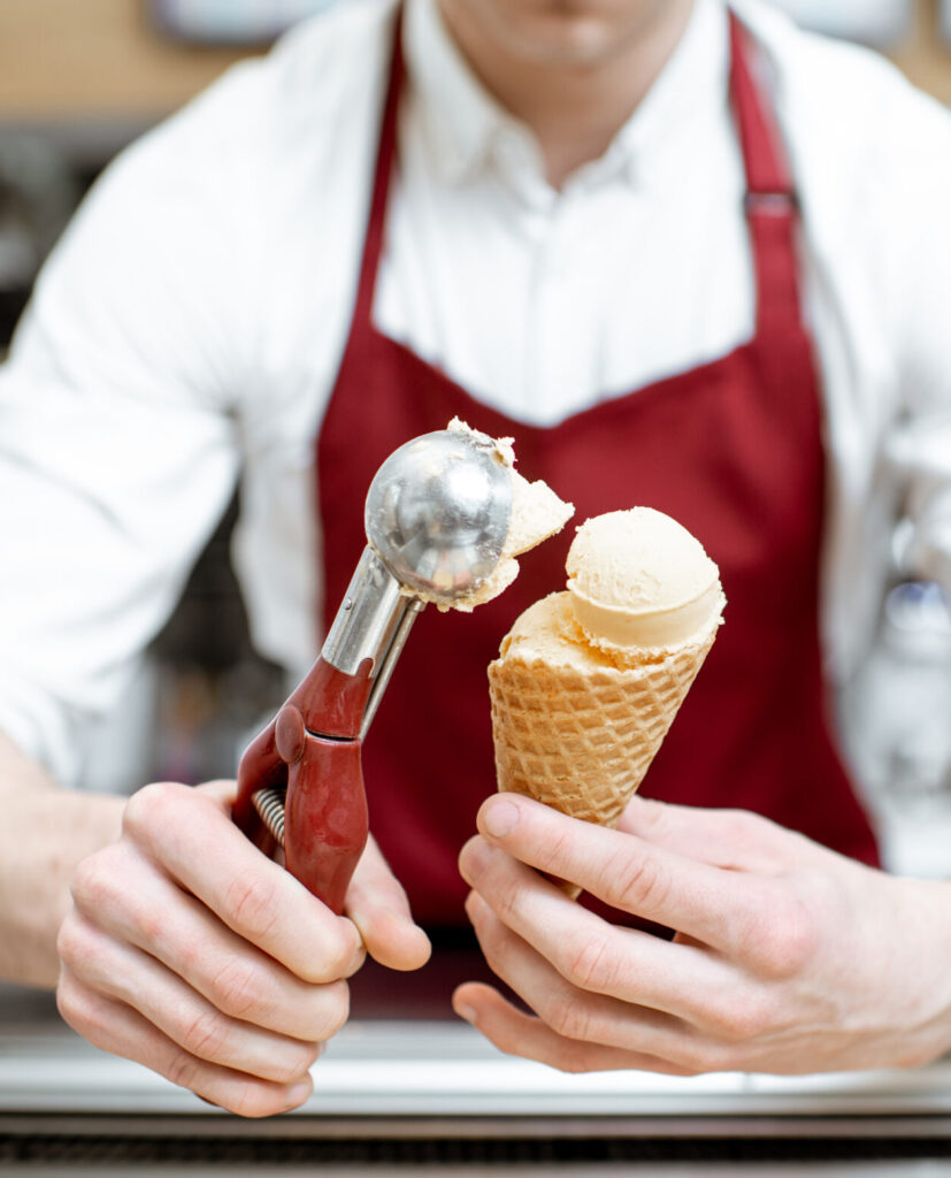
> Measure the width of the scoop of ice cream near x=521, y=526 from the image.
46 mm
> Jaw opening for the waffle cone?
69 mm
